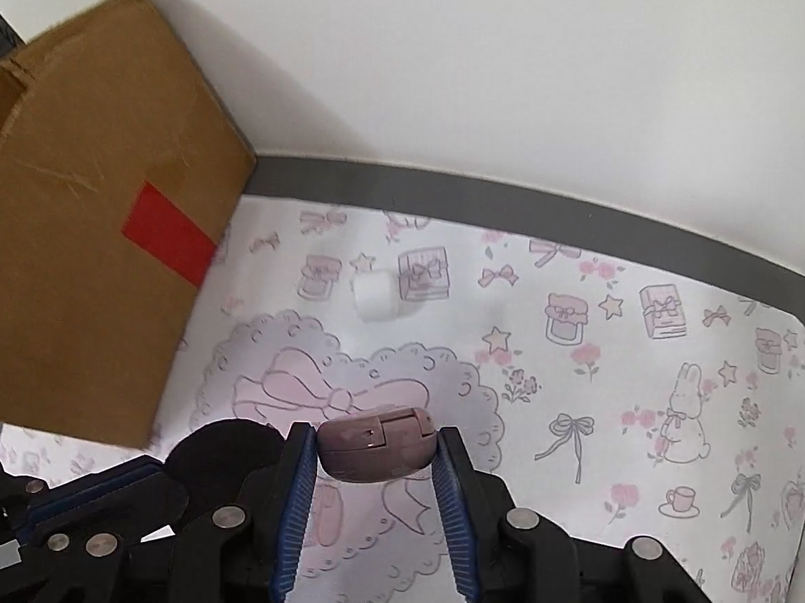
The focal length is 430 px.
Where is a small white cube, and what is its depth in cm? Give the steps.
Pixel: (377, 295)
Endpoints: (372, 271), (381, 320)
Apparent size = √((381 - 372)² + (320 - 271)²) = 50 px
Actual size ≈ 3.4 cm
Distance from the camera = focal length · actual size / apparent size = 430 · 3.4 / 50 = 29.2 cm
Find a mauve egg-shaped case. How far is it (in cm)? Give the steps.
Pixel: (374, 448)
Endpoints: (320, 458), (436, 433)
Apparent size = √((436 - 320)² + (458 - 433)²) = 119 px
Actual size ≈ 3.3 cm
Distance from the camera = focal length · actual size / apparent size = 430 · 3.3 / 119 = 11.9 cm
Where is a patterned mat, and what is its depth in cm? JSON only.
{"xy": [681, 320], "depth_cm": 25.9}
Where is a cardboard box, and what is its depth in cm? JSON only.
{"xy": [50, 278], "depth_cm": 20.5}
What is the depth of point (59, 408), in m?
0.228
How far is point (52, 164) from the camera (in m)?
0.184
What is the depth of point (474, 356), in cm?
28.7
